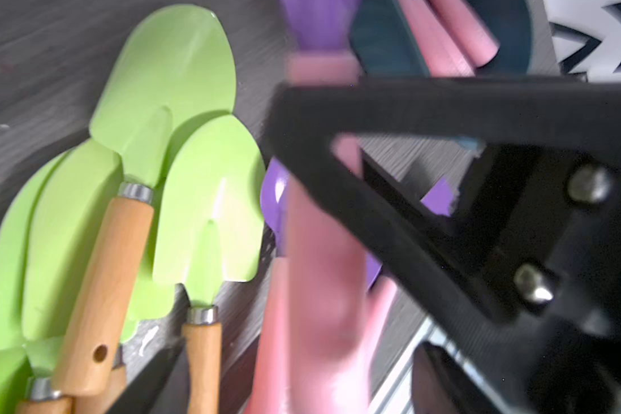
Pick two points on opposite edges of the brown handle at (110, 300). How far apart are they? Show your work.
True size ≈ 2.1 cm
Edges: (79, 291), (128, 305)
Size in pixels = √((128 - 79)² + (305 - 291)²) = 51 px
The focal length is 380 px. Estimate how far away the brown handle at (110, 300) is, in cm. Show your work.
Distance from the camera = focal length · true size / size in pixels = 380 · 2.1 / 51 = 15.6 cm
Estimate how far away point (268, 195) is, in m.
0.24
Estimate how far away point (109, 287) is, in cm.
17.0
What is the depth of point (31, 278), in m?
0.17
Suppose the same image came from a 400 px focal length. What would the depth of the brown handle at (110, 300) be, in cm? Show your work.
Distance from the camera = focal length · true size / size in pixels = 400 · 2.1 / 51 = 16.5 cm
